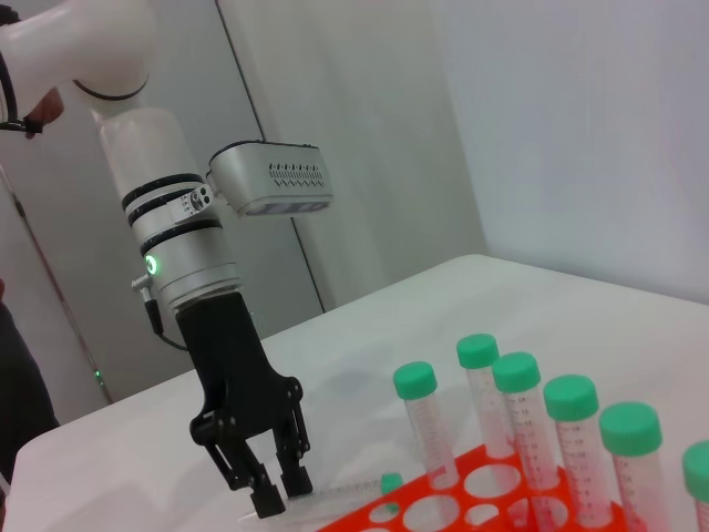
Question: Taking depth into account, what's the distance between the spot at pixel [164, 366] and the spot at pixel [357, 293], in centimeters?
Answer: The distance is about 63.2 centimeters.

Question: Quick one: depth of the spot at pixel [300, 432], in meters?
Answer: 0.481 meters, roughly.

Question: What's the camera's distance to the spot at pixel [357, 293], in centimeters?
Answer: Depth: 170.5 centimeters.

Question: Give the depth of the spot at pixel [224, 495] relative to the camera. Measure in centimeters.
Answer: I'd say 51.4 centimeters.

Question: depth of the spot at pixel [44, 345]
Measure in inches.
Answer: Depth: 71.7 inches.

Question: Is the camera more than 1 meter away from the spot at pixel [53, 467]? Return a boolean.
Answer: False

